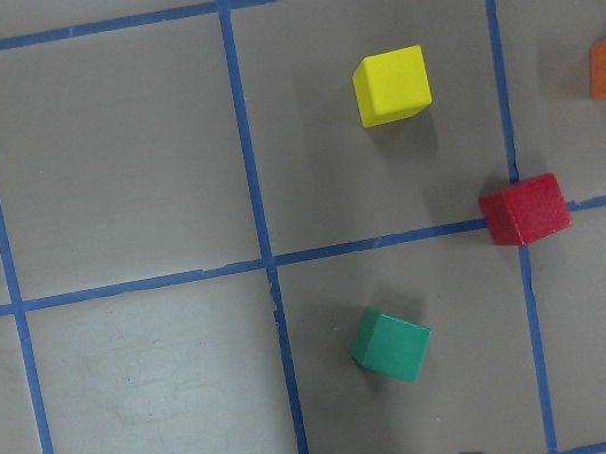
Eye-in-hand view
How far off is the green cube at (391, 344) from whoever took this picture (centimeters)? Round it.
around 46 cm

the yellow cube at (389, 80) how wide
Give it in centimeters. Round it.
around 6 cm

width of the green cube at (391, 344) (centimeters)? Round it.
around 6 cm

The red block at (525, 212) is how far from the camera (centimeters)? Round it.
around 46 cm

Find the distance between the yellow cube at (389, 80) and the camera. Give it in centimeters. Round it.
around 45 cm

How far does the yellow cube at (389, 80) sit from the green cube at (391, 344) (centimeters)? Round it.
around 22 cm

